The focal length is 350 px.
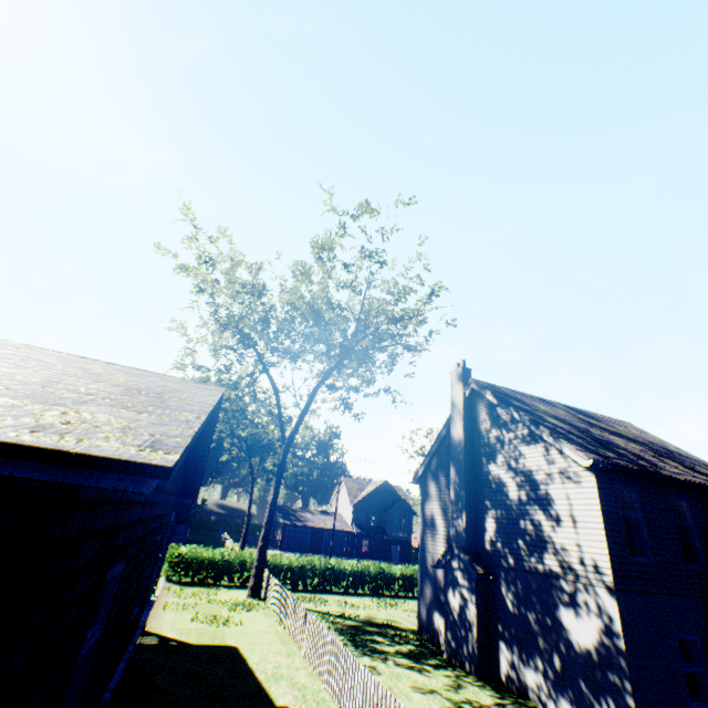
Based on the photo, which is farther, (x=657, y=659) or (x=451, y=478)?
(x=451, y=478)

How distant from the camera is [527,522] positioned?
42.1ft

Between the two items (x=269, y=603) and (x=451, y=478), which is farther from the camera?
(x=269, y=603)

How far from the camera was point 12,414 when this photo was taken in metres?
1.71

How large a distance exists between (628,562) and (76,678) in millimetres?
12982

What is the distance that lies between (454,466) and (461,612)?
5.58m

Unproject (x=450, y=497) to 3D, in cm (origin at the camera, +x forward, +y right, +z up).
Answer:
(1622, 443, -656)

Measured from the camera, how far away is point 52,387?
108 inches

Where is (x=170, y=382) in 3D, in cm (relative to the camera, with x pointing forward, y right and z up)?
(610, -315, -49)

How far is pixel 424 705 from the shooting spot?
9.95 m

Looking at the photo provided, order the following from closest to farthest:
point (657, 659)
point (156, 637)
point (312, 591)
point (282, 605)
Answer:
point (657, 659)
point (156, 637)
point (282, 605)
point (312, 591)

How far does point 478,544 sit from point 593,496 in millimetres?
5682

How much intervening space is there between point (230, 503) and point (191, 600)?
66.4m

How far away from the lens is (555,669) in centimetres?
1061

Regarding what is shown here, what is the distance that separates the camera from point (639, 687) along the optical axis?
8.94m

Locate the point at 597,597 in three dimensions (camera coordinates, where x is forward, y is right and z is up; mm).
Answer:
(10047, 6923, -6923)

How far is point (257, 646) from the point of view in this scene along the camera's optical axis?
12766 millimetres

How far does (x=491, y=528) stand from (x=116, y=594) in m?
13.5

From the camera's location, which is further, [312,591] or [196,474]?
[312,591]

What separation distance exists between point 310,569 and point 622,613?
1971cm

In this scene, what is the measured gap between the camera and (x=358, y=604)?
68.7ft

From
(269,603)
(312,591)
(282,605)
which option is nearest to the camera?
(282,605)

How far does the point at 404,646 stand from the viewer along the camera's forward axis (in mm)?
14750
